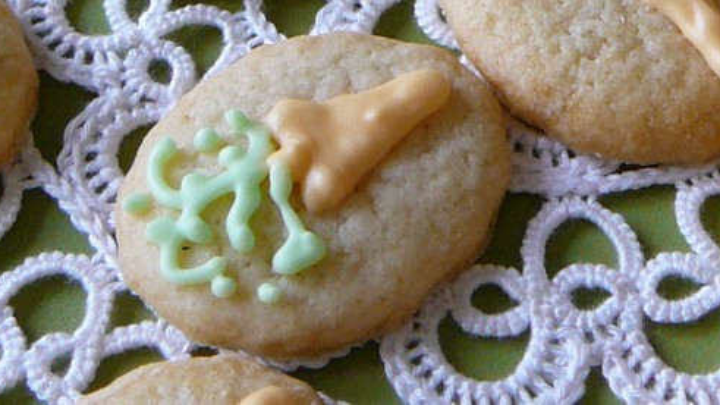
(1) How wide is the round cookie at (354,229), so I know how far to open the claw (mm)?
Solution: 60 mm, roughly.
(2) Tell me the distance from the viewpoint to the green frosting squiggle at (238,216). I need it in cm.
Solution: I'd estimate 29.9 cm.
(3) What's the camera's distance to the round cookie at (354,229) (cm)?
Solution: Close to 30.2 cm.
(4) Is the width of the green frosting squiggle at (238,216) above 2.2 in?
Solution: No.
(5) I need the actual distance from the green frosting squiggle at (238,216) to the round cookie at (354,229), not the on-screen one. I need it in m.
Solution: Around 0.017 m.
